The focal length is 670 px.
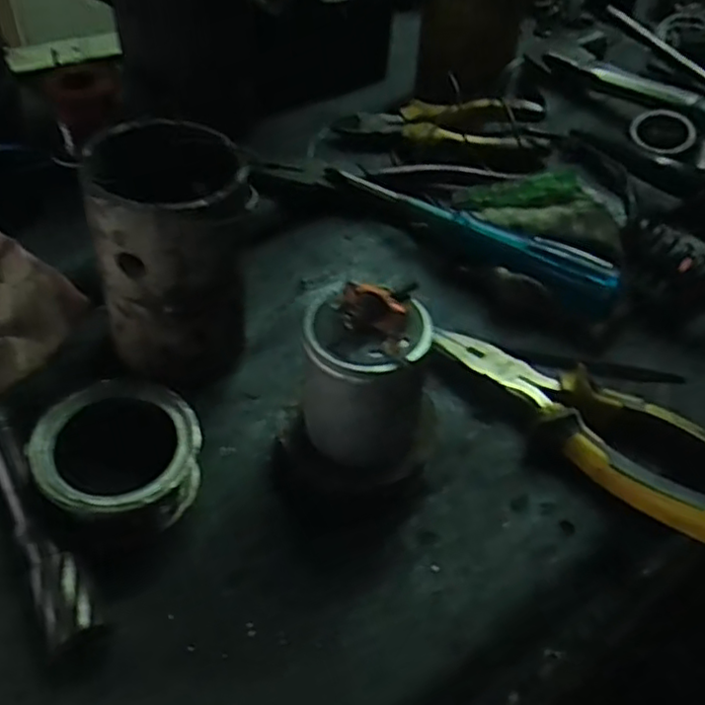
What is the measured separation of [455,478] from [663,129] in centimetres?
37.3

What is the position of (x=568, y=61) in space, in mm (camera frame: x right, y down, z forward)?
(185, -249, 571)

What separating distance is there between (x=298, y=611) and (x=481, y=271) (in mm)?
221

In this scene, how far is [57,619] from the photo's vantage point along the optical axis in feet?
0.763

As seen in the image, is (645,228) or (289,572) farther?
(645,228)

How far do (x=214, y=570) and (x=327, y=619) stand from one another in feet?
0.165

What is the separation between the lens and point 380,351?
0.814 ft

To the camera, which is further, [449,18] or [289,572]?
[449,18]

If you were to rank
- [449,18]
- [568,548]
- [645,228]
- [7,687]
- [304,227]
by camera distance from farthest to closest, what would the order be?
[449,18] > [304,227] > [645,228] > [568,548] > [7,687]

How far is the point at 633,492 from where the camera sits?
28.8 centimetres

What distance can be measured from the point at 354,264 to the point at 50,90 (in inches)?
8.83

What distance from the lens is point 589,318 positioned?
371mm

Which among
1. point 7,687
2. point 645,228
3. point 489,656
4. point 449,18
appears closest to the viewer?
point 7,687

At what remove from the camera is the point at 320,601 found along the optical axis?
0.269 metres

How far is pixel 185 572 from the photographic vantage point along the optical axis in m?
0.270

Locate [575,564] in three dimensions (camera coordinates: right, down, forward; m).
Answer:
(0.096, 0.091, 0.288)

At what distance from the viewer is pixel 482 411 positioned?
0.339 metres

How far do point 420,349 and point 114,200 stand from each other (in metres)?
0.130

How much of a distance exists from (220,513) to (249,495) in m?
0.015

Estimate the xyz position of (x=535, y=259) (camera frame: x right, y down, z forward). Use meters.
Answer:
(0.104, -0.053, 0.379)

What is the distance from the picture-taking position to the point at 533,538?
0.286 metres

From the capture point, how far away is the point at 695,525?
0.276 m
